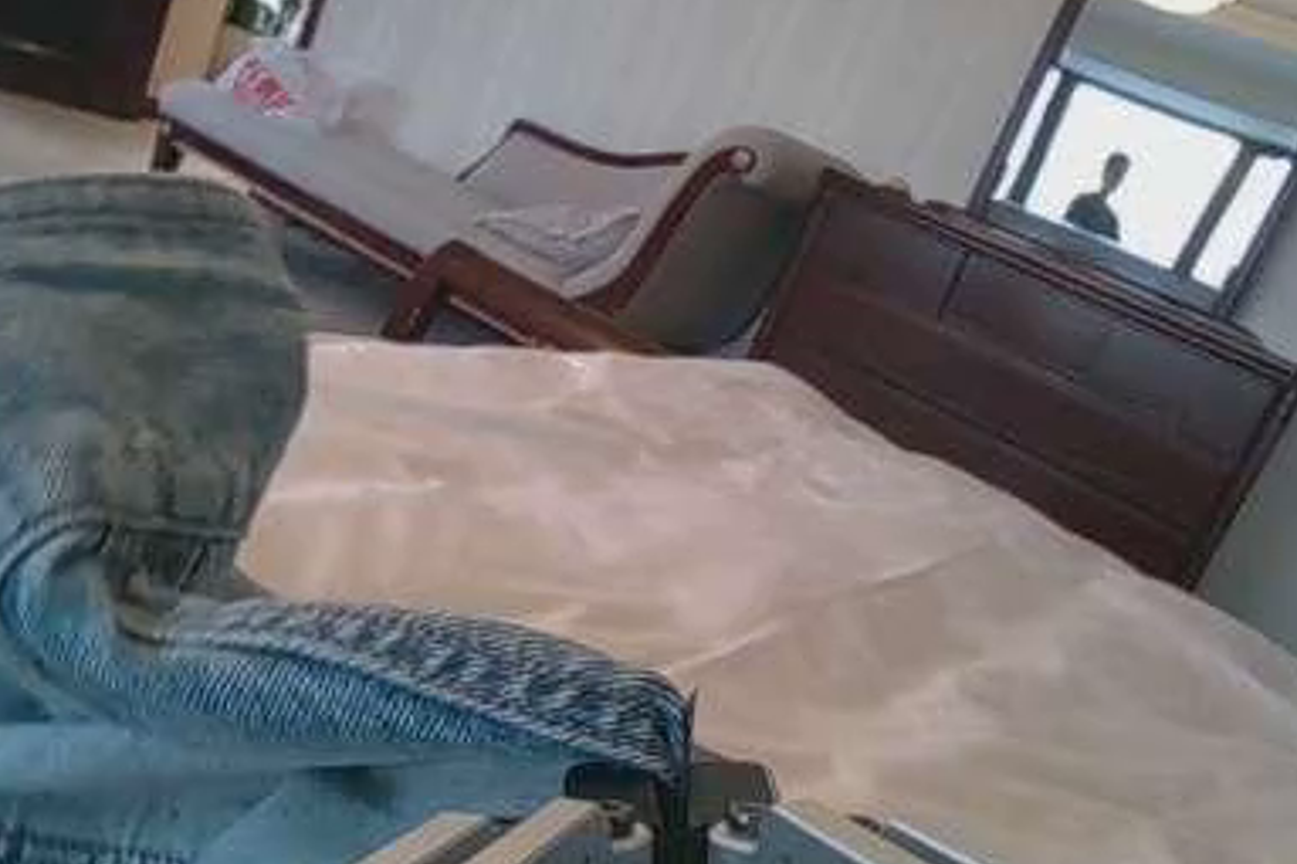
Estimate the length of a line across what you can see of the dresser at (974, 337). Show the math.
True size ≈ 112.6 cm
Edge pixels: (799, 247), (1251, 480)
Size in the image = √((1251 - 799)² + (480 - 247)²) = 509 px
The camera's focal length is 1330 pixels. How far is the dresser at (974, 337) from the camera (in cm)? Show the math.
Depth = focal length × true size / size in the image = 1330 × 112.6 / 509 = 294.2 cm
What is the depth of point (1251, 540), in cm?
318.3
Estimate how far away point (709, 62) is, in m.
3.801
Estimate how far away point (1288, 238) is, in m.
3.108
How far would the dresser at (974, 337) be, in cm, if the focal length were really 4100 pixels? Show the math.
Depth = focal length × true size / size in the image = 4100 × 112.6 / 509 = 907.0 cm
